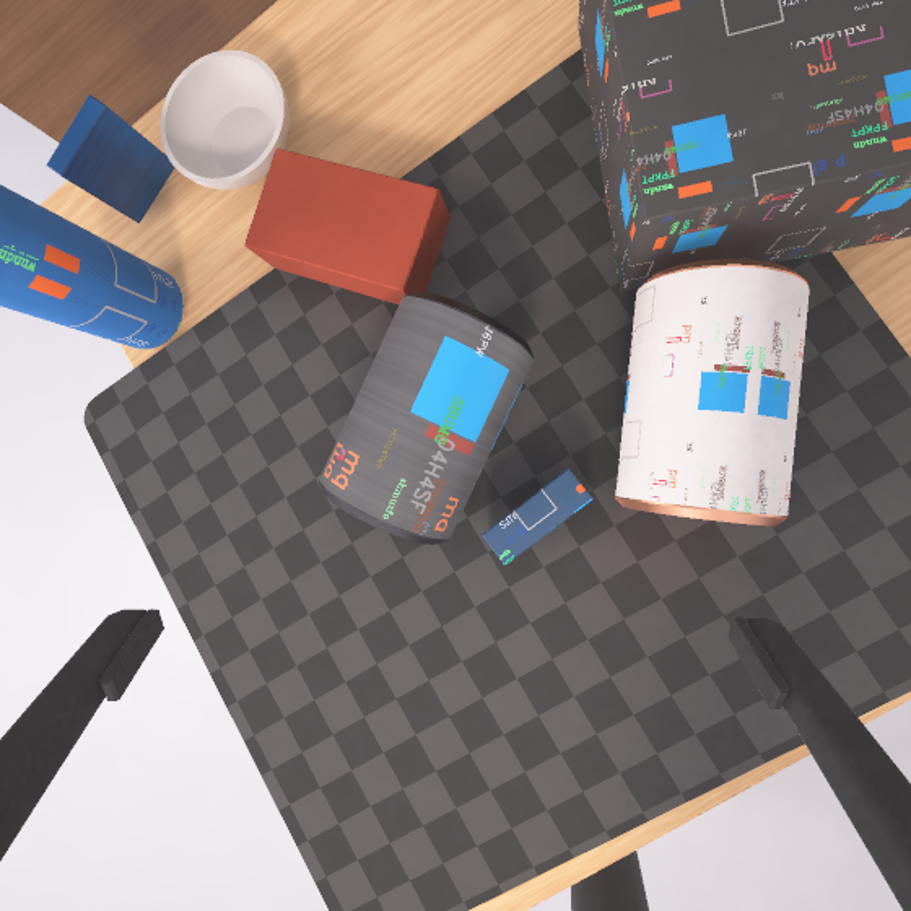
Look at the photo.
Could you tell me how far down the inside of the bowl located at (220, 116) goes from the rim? roughly 0.9 inches
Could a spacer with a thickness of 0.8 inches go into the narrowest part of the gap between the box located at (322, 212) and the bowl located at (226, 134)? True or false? false
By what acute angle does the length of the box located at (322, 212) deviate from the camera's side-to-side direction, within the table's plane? roughly 19 deg
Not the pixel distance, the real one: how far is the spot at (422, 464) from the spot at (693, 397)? roughly 4.7 inches
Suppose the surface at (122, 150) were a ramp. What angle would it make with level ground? roughly 90 deg
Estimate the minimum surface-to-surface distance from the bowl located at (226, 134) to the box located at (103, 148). roughly 0.3 inches
